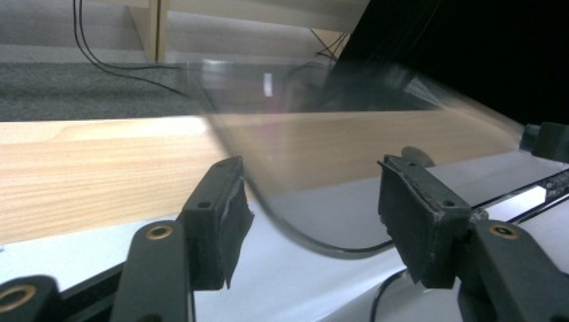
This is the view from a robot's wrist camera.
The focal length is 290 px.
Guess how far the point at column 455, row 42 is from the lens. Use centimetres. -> 113.4 cm
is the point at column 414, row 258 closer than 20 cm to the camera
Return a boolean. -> True
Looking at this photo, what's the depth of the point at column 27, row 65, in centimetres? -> 105.1 cm
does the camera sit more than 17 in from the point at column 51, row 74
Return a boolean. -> True
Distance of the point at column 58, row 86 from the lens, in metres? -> 1.039 m
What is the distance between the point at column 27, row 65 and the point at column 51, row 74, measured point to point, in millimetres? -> 87 mm
